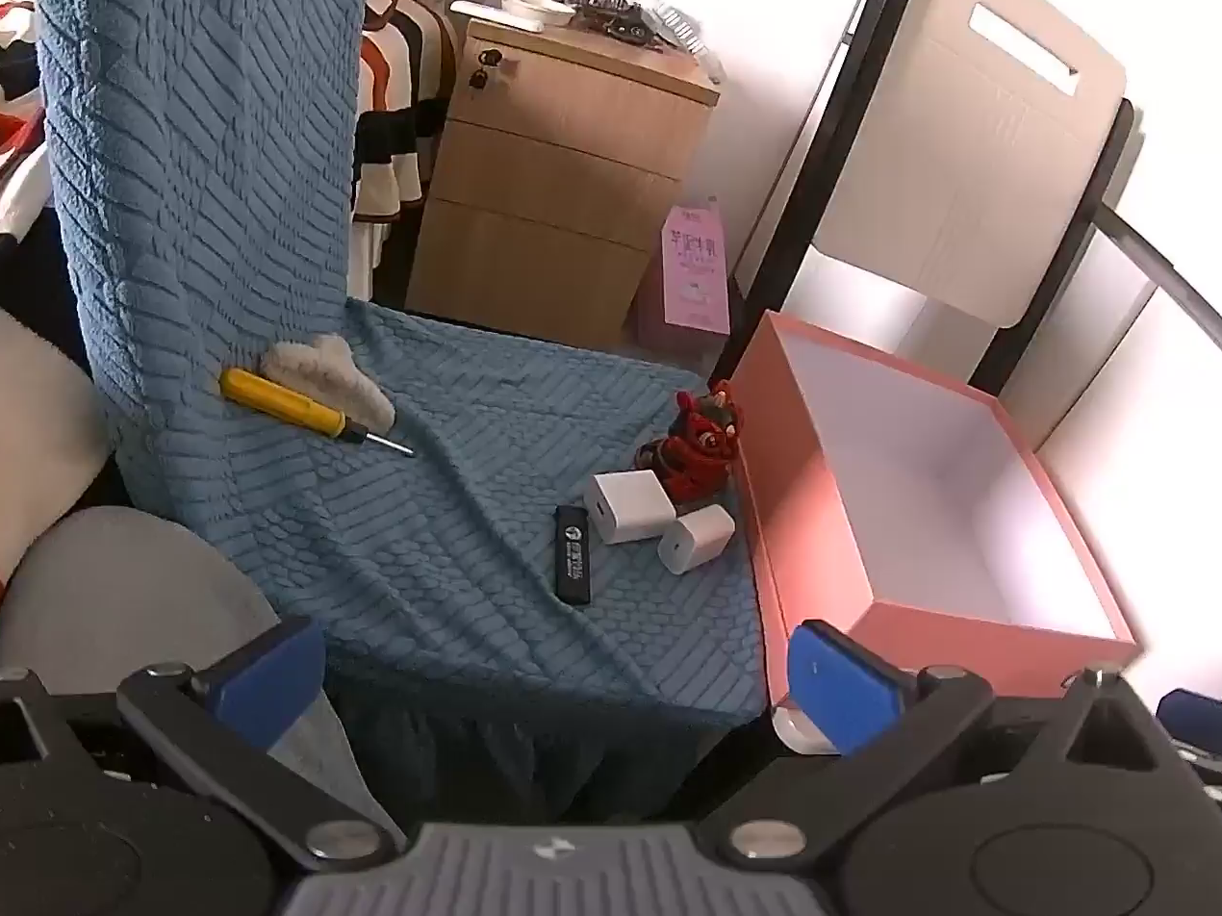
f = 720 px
From the image, the width of the white charger cube seen at x=625, y=502 is estimated at 2.4 in.
The nearer to the camera, of the white charger cube seen at x=625, y=502 and the yellow-handled screwdriver seen at x=251, y=390, is the yellow-handled screwdriver.
From where the picture was taken, the pink box seen at x=684, y=298 is about 57.1 in away.
Measured point to point, the white charger cube seen at x=625, y=502 and the pink box seen at x=684, y=298 are 39.9 in apart.
